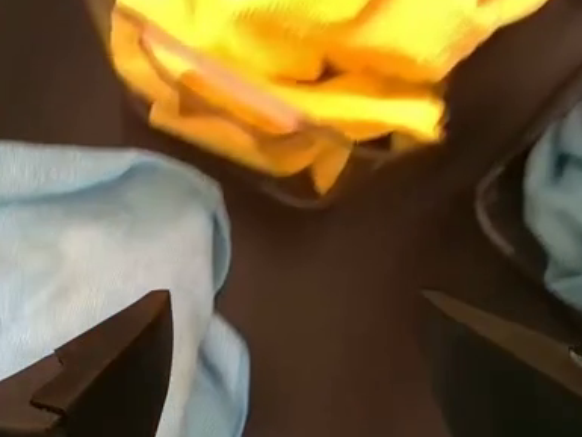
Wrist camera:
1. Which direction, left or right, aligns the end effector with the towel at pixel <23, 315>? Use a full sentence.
For alignment with the towel at pixel <23, 315>, the direction of travel is left.
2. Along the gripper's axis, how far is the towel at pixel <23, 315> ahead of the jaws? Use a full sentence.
The forward distance from the fingertips along the tool axis to the towel at pixel <23, 315> is 115 mm.
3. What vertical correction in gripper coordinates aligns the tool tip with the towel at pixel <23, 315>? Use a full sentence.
For the arm to point straight at the towel at pixel <23, 315>, its up/down shift in the gripper's own frame is 63 mm down.
